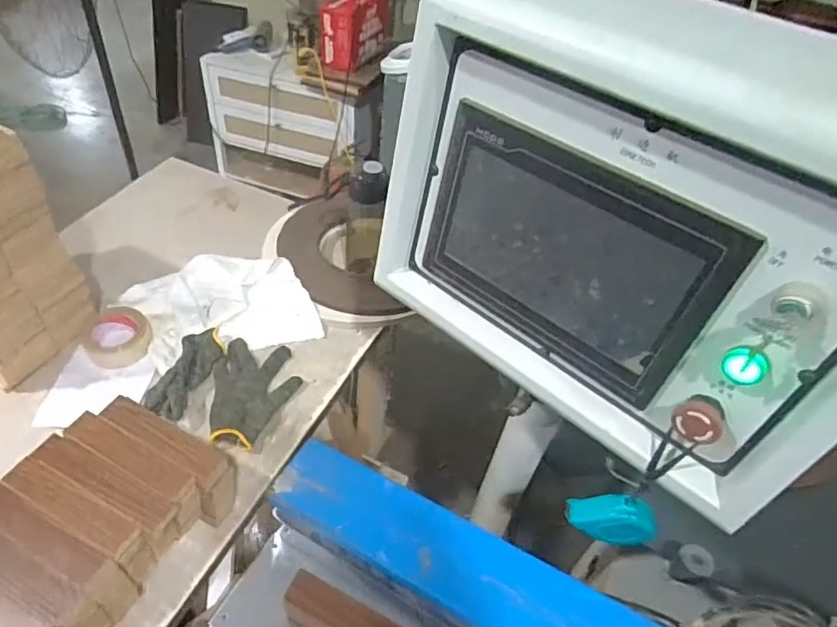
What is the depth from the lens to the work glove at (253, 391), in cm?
90.2
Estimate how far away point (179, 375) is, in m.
0.898
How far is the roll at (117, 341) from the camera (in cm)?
97.1
